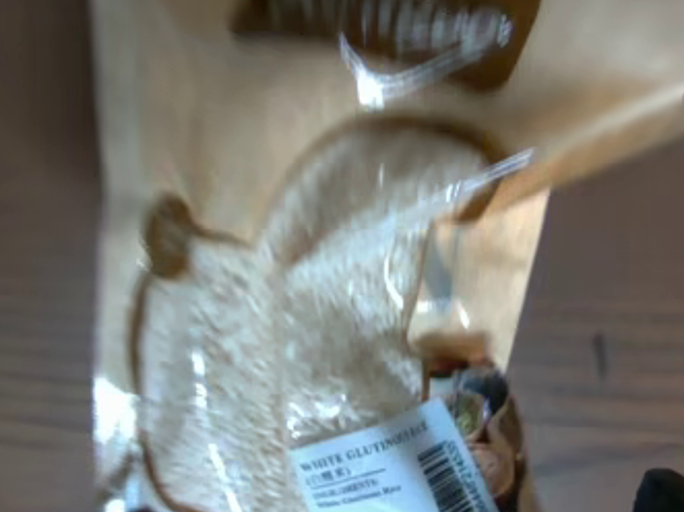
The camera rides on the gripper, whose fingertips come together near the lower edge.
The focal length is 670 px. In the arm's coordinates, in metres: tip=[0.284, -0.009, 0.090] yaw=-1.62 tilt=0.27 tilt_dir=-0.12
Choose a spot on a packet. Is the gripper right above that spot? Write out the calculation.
Packet: pixel (389, 60)
Going straight down, the gripper lands at: (279, 342)
Offset right in the image ≈ 0.026 m
Offset up in the image ≈ 0.071 m
Image right, in the arm's axes = (cos(yaw), sin(yaw)) = (cos(-1.62), sin(-1.62)) = (-0.049, -0.999)
Image up, in the arm's axes = (-sin(yaw), cos(yaw)) = (0.999, -0.049)
Move = offset right × image right + offset up × image up = 0.026 × (-0.049, -0.999) + 0.071 × (0.999, -0.049) = (0.070, -0.029) m
Target = tip + move = (0.284, -0.009) + (0.070, -0.029) = (0.354, -0.038) m
Length of the move = √(0.070² + (-0.029)²) = 0.076 m
Lined up (within 0.02 m)? 0.076 ≥ 0.02, so no
